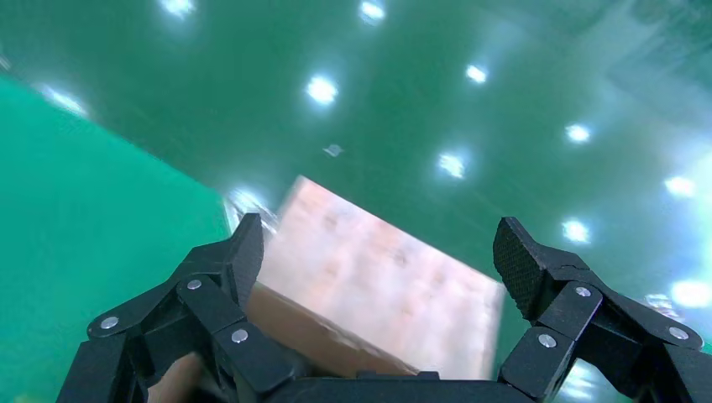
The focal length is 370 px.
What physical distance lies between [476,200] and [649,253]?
40.8 centimetres

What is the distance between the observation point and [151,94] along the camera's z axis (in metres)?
0.58

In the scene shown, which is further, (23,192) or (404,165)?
(404,165)

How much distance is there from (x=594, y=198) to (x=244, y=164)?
0.71m

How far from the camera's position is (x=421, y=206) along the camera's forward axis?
0.64 m

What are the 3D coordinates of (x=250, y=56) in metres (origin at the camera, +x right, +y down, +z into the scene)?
(-0.196, -0.270, 0.662)

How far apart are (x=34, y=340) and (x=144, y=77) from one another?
40.2 cm

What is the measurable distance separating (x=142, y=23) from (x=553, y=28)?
3.146 feet

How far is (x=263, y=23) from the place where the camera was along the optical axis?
0.70 meters

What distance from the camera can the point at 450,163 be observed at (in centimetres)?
69.6

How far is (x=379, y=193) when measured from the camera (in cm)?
62.5

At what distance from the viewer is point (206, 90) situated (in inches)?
24.04

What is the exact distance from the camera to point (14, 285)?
16.91 inches

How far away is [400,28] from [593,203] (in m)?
0.55

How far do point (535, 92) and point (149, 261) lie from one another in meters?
0.84

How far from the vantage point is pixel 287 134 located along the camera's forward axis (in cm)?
62.2

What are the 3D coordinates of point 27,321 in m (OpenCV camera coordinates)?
(-0.382, 0.133, 0.419)

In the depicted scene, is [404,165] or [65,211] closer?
[65,211]

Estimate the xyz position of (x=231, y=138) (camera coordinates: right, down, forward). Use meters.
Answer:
(-0.206, -0.109, 0.591)

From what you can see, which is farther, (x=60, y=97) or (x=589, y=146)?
(x=589, y=146)

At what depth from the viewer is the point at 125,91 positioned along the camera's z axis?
22.44 inches
